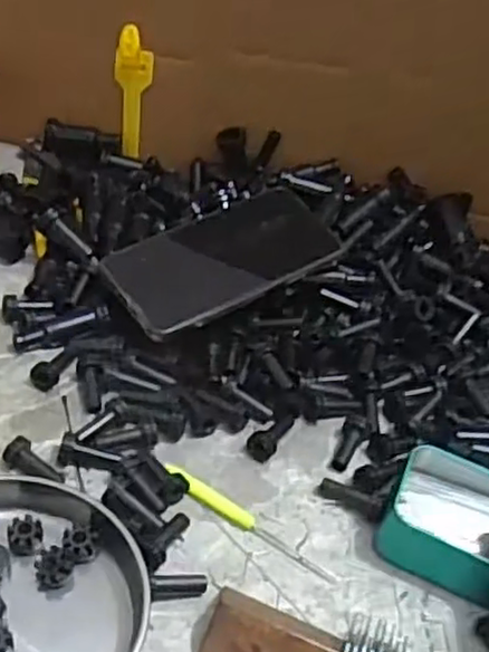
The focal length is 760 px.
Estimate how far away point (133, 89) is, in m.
0.628
